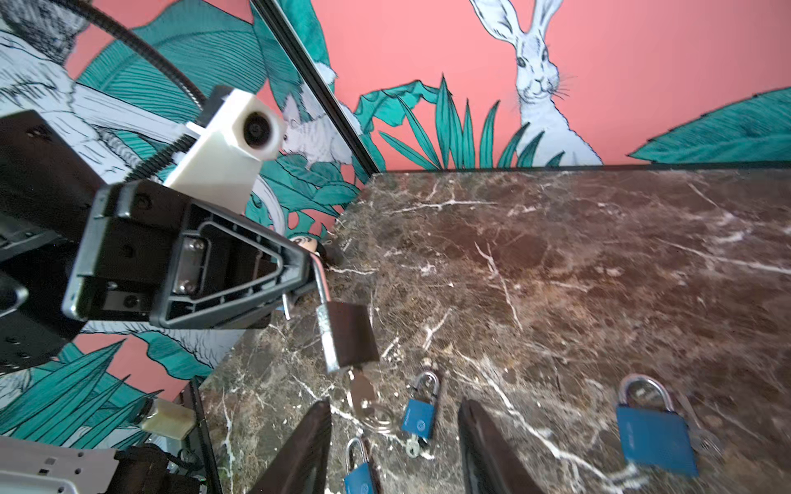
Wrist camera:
Treating the picture as a map oriented with north at the top, which is further south: the dark padlock at pixel x=344, y=323 or the blue padlock at pixel x=418, y=415? Return JSON.

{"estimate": "the blue padlock"}

For a loop over y counting up from 0 in top-left-origin pixel coordinates, which is reached first, the blue padlock at pixel x=418, y=415 or the dark padlock at pixel x=344, y=323? Return JSON.

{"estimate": "the dark padlock"}

